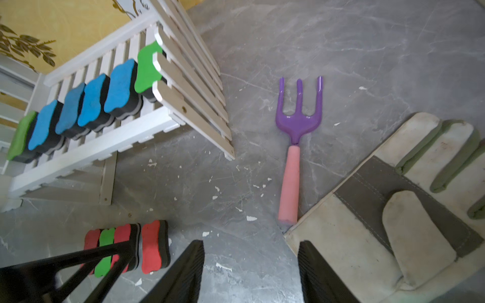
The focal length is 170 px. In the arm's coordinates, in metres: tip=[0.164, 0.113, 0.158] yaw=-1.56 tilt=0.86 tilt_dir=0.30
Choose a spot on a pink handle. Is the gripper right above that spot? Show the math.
Pink handle: pixel (290, 188)
Spot straight below the gripper: (283, 231)
Offset right in the picture ~ 0.015 m
Offset up in the picture ~ 0.053 m
Picture right, in the arm's axes = (cos(yaw), sin(yaw)) = (cos(-1.56), sin(-1.56)) = (0.011, -1.000)
Picture up, in the arm's axes = (-sin(yaw), cos(yaw)) = (1.000, 0.011)
Move = offset right * picture right + offset up * picture up = 0.015 * (0.011, -1.000) + 0.053 * (1.000, 0.011) = (0.053, -0.014) m
New position = tip + move = (0.164, 0.113) + (0.053, -0.014) = (0.217, 0.099) m
Distance to move = sqrt(0.053**2 + (-0.014)**2) = 0.055 m
Lined up (within 0.02 m)? 0.055 >= 0.02, so no
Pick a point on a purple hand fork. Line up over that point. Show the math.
Purple hand fork: pixel (297, 124)
Spot straight below the gripper: (283, 231)
Offset right in the picture ~ 0.031 m
Offset up in the picture ~ 0.149 m
Picture right, in the arm's axes = (cos(yaw), sin(yaw)) = (cos(-1.56), sin(-1.56)) = (0.011, -1.000)
Picture up, in the arm's axes = (-sin(yaw), cos(yaw)) = (1.000, 0.011)
Move = offset right * picture right + offset up * picture up = 0.031 * (0.011, -1.000) + 0.149 * (1.000, 0.011) = (0.149, -0.029) m
New position = tip + move = (0.164, 0.113) + (0.149, -0.029) = (0.313, 0.084) m
Distance to move = sqrt(0.149**2 + (-0.029)**2) = 0.152 m
Lined up already (within 0.02 m)? 0.152 >= 0.02, so no
